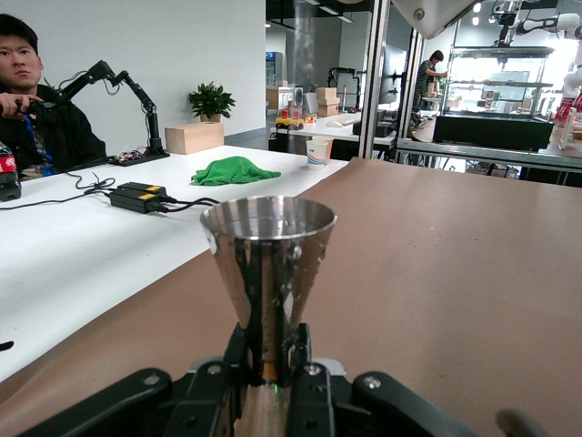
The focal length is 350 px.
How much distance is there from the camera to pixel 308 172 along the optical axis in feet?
3.64

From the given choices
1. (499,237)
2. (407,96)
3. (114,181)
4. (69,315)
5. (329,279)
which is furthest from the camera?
(407,96)

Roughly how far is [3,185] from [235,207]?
0.89 m

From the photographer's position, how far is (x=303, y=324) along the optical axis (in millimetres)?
161

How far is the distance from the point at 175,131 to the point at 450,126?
124.0 cm

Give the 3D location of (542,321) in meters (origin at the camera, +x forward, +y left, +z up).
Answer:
(0.428, -0.305, -0.122)

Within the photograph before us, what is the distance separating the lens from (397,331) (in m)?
0.40

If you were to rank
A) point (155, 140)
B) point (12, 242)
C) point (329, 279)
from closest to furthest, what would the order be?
point (329, 279)
point (12, 242)
point (155, 140)

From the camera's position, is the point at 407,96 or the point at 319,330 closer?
the point at 319,330

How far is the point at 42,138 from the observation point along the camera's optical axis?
128.5 centimetres

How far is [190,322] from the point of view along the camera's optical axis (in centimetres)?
40.3

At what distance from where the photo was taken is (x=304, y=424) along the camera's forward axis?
0.290 feet

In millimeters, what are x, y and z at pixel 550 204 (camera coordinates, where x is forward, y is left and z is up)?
(859, -632, 44)

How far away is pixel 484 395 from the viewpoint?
12.72 inches

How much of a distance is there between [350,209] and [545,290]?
1.259 feet

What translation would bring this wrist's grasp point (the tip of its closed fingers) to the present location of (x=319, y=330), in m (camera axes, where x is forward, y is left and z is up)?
(0.236, -0.040, -0.061)

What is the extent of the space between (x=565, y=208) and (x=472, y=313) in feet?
1.93

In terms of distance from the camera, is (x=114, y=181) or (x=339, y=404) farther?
(x=114, y=181)

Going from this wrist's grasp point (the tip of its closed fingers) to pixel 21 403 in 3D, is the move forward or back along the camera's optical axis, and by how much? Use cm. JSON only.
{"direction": "forward", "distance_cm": 12.8}

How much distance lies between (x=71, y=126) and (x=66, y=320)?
1.28 m

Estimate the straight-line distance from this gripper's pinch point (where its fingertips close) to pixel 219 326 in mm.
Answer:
253

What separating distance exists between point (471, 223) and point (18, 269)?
801 mm

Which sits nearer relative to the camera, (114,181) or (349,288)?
(349,288)

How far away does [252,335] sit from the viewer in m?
0.12

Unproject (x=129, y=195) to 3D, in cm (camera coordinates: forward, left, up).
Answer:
(76.5, 35.8, 5.9)

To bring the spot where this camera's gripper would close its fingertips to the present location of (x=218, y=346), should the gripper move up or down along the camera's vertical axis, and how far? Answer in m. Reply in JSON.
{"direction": "down", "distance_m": 0.069}

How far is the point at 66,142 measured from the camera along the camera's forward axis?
136.7 cm
